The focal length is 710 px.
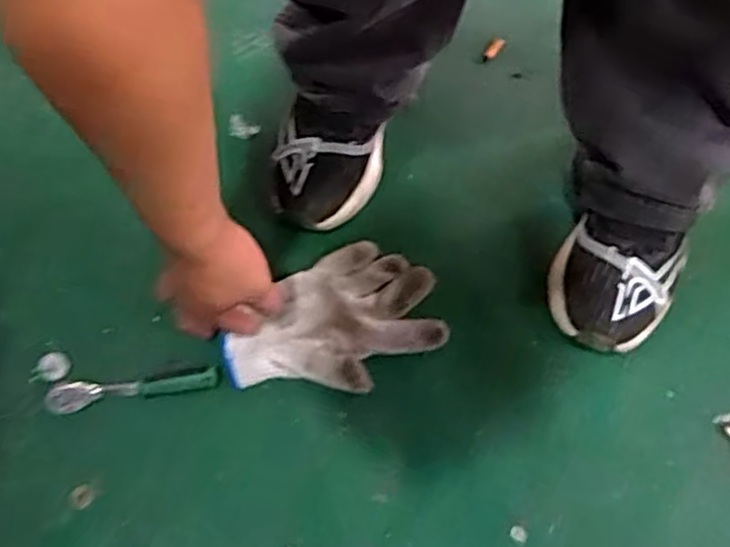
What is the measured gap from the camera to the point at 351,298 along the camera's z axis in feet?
2.17

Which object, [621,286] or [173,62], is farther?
[621,286]

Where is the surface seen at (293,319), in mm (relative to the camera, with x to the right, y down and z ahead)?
(-66, 43, 652)

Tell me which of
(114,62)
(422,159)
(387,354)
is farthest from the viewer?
(422,159)

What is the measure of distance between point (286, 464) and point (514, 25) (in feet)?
2.13

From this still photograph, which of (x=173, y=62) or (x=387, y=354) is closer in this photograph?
(x=173, y=62)

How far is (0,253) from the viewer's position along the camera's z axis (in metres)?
0.71

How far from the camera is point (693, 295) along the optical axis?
667 millimetres

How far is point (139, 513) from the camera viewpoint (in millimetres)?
590

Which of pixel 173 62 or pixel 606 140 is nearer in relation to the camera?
pixel 173 62

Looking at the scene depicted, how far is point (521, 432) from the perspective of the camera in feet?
2.03

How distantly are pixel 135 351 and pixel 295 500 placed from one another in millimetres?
204

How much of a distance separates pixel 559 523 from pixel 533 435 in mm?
75

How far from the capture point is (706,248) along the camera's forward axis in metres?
0.69

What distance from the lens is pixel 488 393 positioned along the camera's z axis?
634 millimetres

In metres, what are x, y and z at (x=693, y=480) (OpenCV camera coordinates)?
(0.278, 0.175, 0.599)

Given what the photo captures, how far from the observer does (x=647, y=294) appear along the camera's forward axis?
616mm

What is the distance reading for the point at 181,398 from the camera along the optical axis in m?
0.63

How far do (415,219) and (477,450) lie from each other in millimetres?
242

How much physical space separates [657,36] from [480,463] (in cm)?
37.9

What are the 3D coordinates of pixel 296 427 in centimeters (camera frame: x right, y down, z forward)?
(-6.0, 13.4, 61.6)

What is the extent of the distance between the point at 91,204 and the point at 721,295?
632mm

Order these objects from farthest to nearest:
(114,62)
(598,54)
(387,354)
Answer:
(387,354) → (598,54) → (114,62)
